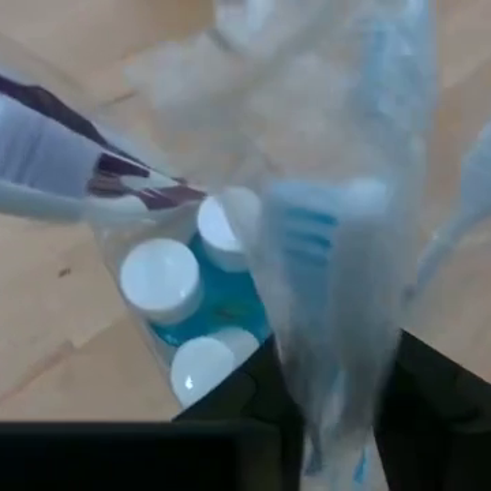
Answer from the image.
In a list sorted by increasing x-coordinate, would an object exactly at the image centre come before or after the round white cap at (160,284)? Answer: after
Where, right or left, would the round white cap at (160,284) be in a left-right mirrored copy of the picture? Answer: right
